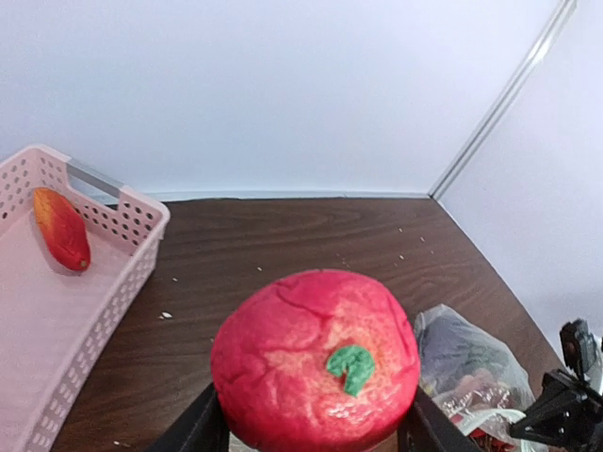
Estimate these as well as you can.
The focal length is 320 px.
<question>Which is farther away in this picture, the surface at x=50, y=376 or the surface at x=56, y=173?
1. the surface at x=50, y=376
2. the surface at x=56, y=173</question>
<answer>2</answer>
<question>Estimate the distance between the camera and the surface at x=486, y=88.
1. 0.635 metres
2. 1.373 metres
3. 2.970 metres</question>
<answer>1</answer>
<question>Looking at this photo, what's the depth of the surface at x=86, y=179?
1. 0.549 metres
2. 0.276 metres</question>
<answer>2</answer>
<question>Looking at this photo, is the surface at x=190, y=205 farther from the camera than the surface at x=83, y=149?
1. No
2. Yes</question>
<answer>2</answer>
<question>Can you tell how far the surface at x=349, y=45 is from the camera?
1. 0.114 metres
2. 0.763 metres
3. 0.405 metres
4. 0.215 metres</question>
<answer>3</answer>
